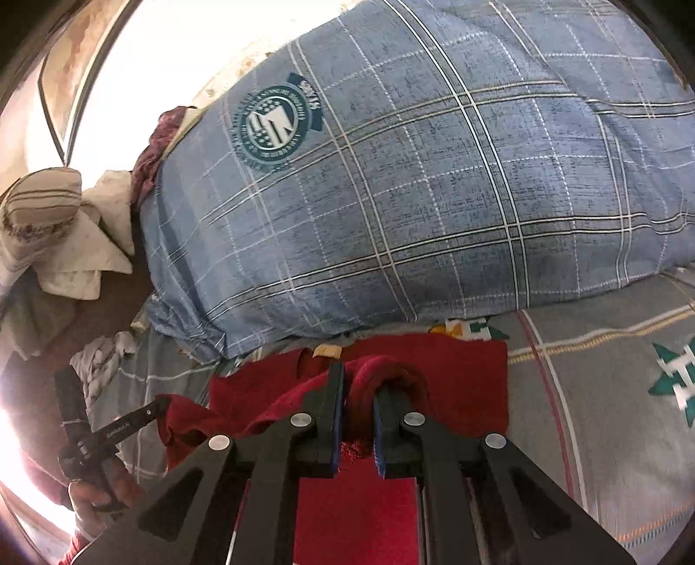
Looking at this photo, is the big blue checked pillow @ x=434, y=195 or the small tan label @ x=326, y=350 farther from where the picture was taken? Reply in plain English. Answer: The small tan label is farther.
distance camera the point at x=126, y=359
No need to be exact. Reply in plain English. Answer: Close to 45 cm.
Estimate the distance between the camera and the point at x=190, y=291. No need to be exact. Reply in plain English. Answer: I'd estimate 47 cm.
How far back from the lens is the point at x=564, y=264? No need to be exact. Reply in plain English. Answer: Estimated at 23 cm.
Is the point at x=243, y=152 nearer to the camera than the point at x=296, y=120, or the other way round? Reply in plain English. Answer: It looks like the point at x=296, y=120 is nearer.
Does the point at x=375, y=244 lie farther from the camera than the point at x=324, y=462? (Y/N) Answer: Y
